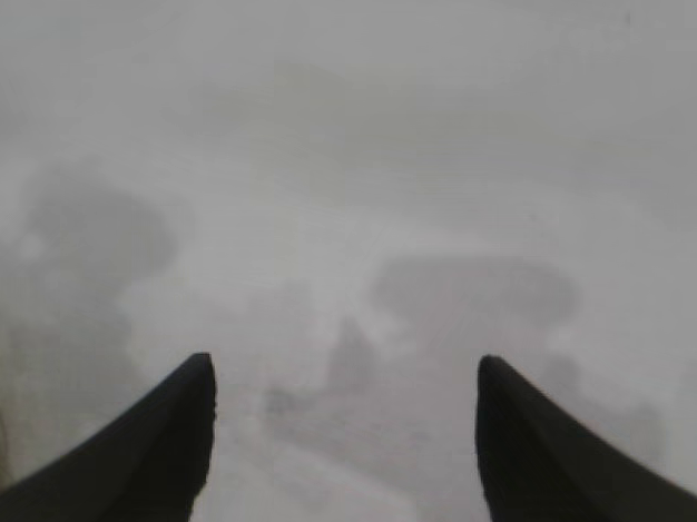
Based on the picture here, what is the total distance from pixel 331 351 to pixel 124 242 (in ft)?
0.45

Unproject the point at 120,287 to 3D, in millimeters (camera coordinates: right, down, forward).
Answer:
(-127, 15, 321)

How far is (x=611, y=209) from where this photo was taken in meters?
0.27

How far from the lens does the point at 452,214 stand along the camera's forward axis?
28.6cm

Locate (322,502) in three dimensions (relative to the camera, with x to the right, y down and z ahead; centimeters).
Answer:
(-1.2, 11.4, 27.4)

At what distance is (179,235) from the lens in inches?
12.58

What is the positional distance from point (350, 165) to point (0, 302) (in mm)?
219

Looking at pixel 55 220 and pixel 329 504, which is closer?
pixel 329 504

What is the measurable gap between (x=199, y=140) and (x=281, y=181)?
0.189ft

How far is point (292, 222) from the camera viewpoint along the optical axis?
30.6cm

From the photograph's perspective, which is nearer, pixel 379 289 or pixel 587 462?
pixel 587 462

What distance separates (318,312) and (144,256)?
0.11 meters

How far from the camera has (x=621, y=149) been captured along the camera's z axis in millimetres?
274

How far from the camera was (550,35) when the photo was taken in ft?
0.95

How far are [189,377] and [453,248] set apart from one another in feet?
0.64

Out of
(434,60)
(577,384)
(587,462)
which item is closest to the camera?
(587,462)

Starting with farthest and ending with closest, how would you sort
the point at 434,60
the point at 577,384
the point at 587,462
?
the point at 434,60, the point at 577,384, the point at 587,462

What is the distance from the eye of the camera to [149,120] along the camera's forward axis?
0.34 metres

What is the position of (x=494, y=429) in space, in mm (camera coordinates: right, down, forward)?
(27, 32, 109)

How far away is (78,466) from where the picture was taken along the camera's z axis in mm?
79

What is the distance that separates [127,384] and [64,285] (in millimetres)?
72

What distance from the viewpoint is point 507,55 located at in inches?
11.61

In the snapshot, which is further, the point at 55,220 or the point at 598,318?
the point at 55,220
